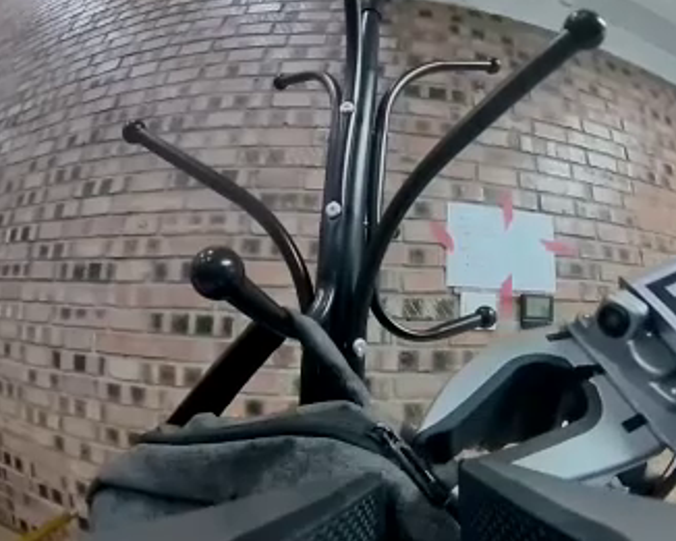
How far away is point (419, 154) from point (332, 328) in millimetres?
681

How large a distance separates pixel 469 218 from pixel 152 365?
0.856 metres

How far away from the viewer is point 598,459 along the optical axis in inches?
3.01

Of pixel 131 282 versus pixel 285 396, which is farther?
pixel 131 282

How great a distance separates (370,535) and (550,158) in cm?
97.7

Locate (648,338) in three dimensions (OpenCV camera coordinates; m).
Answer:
(0.143, 0.028, 0.098)

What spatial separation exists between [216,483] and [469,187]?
0.793 m

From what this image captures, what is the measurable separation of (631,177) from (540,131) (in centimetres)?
35.3

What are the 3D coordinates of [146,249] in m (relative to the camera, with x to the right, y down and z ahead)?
(-0.493, -0.062, 0.789)

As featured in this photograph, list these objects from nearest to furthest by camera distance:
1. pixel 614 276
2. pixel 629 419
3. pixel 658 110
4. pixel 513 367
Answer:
pixel 629 419 < pixel 513 367 < pixel 614 276 < pixel 658 110

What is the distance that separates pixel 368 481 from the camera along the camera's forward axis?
84 millimetres

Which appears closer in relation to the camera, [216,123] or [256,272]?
[256,272]

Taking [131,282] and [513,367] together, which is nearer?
[513,367]

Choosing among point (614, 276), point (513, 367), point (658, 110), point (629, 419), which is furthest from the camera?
point (658, 110)

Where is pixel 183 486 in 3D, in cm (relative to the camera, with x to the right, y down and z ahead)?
(-7.6, 9.5, 12.2)

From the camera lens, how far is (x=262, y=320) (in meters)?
0.148

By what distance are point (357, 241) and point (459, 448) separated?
0.156m

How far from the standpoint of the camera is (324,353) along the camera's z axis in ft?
0.500

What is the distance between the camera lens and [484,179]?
0.744 meters

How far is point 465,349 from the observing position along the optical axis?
65.9cm

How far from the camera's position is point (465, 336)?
66.6 cm

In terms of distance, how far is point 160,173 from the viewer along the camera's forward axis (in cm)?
83.1

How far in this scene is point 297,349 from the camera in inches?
27.52
